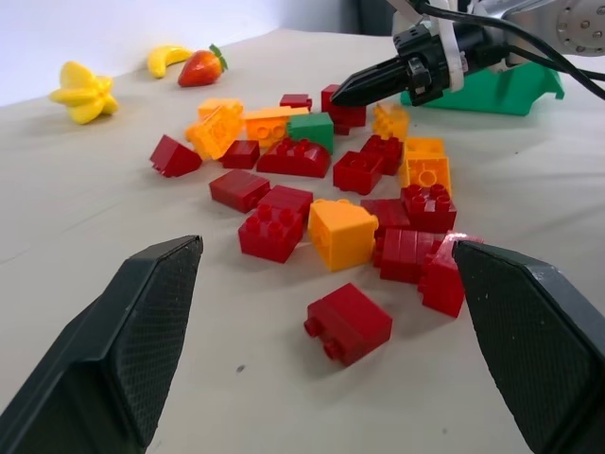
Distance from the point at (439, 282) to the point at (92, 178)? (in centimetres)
30.4 centimetres

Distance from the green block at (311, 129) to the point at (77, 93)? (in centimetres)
29.1 centimetres

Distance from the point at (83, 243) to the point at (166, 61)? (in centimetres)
53.3 centimetres

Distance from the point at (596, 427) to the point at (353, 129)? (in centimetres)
35.7 centimetres

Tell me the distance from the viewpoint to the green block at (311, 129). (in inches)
12.8 inches

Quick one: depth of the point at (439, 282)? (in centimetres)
17.6 centimetres

